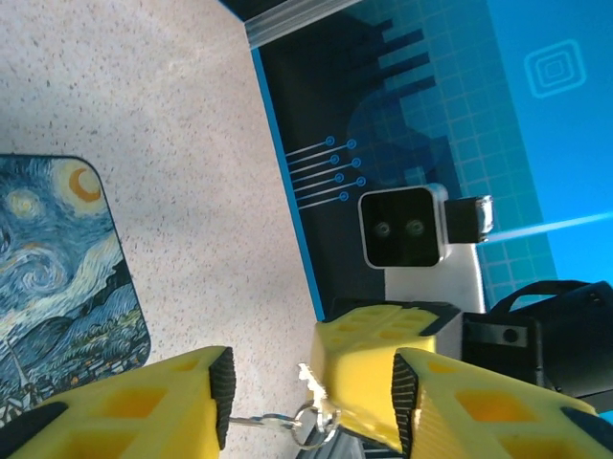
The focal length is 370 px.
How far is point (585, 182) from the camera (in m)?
0.587
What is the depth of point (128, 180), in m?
0.344
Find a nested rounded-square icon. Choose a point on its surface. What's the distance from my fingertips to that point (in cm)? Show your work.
Where the fingertips would meet: at (311, 365), depth ≈ 9.3 cm
Nested rounded-square icon: at (557, 66), depth ≈ 59.2 cm
Forward = object depth - fingertip depth = 59.2 - 9.3 = 49.9 cm
Right of the fingertips ≈ 40.3 cm
Down from the fingertips ≈ -29.6 cm
Total distance = √(forward² + right² + down²) = √(49.9² + 40.3² + (-29.6)²) = 70.6 cm
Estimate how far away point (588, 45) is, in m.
0.576
